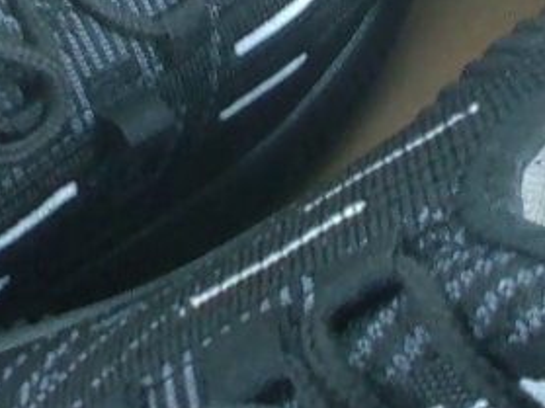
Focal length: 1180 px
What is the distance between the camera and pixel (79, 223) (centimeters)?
Approx. 23.2 cm.
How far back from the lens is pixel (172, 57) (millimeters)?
Approx. 236 mm.
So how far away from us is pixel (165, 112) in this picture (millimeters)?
Approx. 237 mm.
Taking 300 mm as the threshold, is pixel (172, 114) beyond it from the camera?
No.
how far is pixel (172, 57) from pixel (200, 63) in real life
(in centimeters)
Approx. 0.7 cm.
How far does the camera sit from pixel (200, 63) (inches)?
Approx. 9.5 in.
